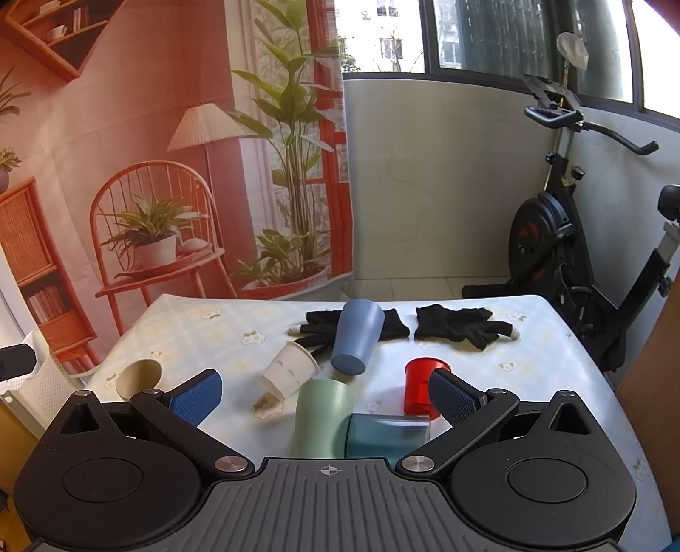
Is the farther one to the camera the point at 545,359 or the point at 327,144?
the point at 327,144

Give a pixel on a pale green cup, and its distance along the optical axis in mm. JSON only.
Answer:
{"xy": [323, 416], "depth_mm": 343}

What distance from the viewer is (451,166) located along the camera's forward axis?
4.147ft

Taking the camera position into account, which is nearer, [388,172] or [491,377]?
[491,377]

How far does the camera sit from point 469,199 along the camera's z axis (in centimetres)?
133.9

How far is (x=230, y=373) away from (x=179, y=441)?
44.9 centimetres

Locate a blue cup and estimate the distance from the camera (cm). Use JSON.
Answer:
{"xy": [357, 336], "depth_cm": 46.4}

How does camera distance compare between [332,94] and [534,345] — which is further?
[332,94]

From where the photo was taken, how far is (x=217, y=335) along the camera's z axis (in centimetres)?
56.9

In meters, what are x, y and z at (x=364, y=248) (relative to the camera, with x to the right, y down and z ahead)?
(0.168, -0.235, 1.508)

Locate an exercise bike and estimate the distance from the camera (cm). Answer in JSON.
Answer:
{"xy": [565, 238], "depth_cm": 88.1}

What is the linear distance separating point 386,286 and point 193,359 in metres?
1.188

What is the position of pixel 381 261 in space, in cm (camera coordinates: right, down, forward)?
(25.6, -17.5, 154.8)

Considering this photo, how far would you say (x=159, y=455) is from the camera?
0.186ft

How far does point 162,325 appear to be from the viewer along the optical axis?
608 mm

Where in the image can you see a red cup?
[421,387]

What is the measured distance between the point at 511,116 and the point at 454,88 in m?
0.297

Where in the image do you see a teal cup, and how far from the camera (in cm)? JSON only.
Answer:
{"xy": [385, 433], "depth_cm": 31.6}

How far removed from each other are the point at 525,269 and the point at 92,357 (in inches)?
66.96

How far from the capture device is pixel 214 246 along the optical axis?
986 mm

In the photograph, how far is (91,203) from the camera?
0.702 metres

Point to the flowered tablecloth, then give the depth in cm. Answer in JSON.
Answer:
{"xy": [204, 336], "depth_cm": 56.8}

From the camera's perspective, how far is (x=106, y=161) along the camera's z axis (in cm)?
67.5
